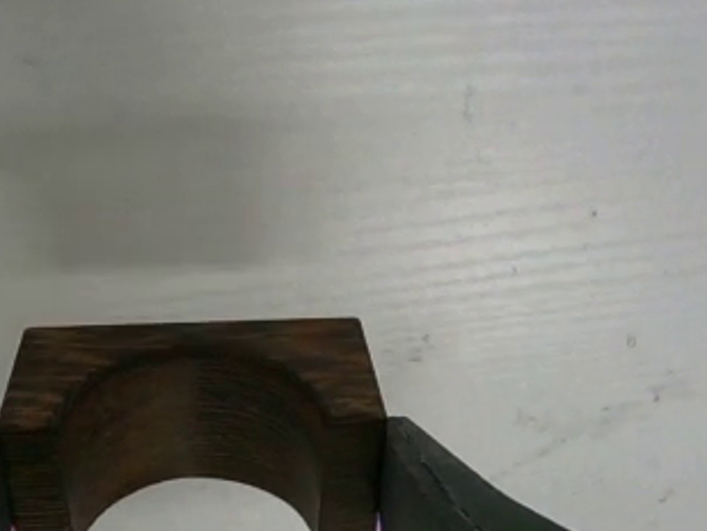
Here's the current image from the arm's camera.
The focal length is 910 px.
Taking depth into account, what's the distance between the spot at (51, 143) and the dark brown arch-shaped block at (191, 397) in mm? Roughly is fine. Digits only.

67

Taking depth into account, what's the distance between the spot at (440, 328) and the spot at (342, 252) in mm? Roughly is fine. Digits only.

32

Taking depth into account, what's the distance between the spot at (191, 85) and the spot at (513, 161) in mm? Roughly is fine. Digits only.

70

